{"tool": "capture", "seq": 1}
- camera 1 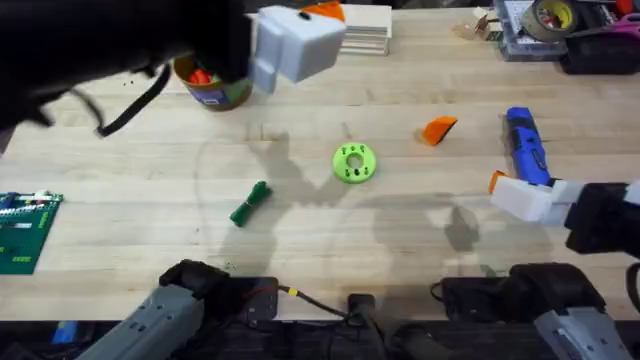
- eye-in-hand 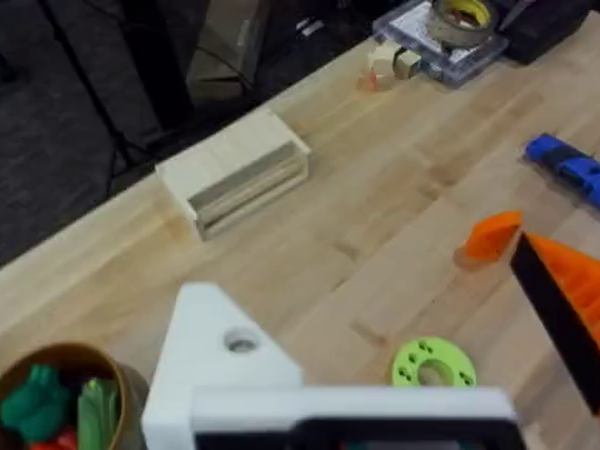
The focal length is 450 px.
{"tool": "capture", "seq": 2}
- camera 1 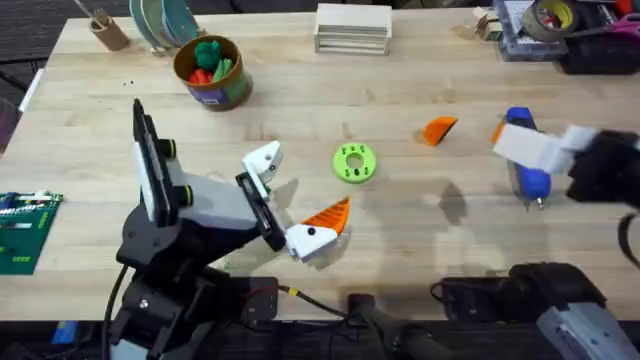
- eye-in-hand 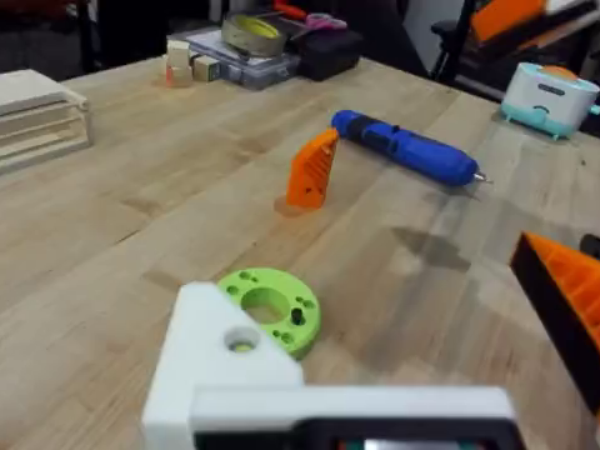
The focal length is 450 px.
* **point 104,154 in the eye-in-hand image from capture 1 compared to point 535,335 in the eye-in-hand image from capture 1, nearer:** point 535,335 in the eye-in-hand image from capture 1
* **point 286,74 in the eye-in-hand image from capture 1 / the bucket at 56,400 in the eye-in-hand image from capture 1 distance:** 6.2ft
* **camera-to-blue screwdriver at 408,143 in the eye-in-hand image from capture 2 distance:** 1.9ft
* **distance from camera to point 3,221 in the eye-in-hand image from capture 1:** 5.7ft
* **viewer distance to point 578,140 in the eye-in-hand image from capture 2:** 2.6ft
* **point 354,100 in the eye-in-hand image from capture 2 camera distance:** 2.5ft
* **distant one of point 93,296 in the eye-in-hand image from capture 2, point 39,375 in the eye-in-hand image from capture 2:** point 93,296 in the eye-in-hand image from capture 2
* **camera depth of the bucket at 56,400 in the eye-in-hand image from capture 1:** 1.4ft
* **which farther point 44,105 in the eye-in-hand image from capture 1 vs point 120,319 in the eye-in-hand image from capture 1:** point 44,105 in the eye-in-hand image from capture 1
